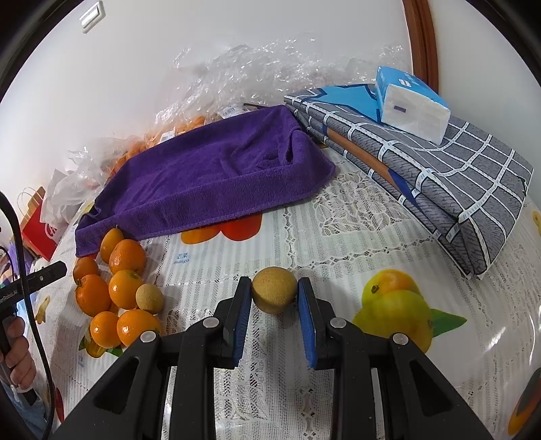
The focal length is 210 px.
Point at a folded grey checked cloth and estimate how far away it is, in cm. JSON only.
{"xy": [439, 176], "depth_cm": 11.6}
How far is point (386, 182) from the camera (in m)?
0.162
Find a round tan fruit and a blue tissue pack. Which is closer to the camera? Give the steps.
Round tan fruit: pixel (274, 294), depth: about 10.8 cm
Blue tissue pack: pixel (412, 105), depth: about 16.8 cm
Compare the depths: 10.8 < 16.8
Closer to the camera: round tan fruit
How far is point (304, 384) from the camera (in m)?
0.088
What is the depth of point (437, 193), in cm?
10.8
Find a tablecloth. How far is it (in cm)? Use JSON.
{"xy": [338, 230], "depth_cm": 15.3}
